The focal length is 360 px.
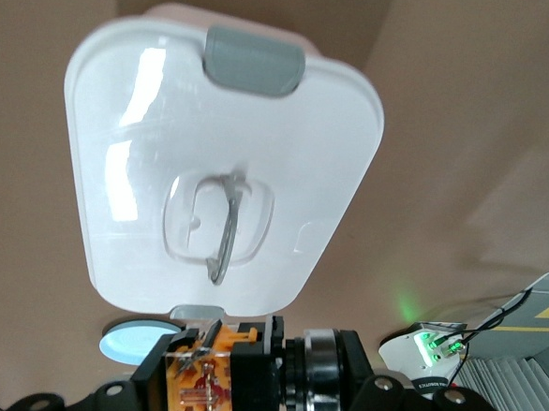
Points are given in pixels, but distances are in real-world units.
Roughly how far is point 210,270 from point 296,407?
0.251 m

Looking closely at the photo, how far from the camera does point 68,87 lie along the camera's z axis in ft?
0.791

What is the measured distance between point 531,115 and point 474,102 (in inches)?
3.74

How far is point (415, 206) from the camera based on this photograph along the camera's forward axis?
0.581m

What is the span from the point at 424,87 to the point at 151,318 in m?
0.647

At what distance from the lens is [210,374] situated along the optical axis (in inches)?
4.98

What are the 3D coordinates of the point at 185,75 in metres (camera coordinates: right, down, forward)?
(-0.058, -0.085, 0.240)

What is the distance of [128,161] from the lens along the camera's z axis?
28.3 centimetres

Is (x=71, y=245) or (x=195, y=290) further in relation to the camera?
(x=71, y=245)

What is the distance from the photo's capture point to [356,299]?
771mm

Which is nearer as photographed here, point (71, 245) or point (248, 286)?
point (248, 286)

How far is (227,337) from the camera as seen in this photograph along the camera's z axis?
0.451 feet

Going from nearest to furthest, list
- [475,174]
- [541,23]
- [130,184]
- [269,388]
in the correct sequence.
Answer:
[269,388] < [130,184] < [541,23] < [475,174]

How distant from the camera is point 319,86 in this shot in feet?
0.839

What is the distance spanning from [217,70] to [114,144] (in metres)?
0.097

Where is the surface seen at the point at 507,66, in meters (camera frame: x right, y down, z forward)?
(0.278, -0.167, 0.427)

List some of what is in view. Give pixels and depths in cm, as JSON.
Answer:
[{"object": "box lid", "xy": [215, 148], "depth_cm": 28.4}]

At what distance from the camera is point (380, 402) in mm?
100
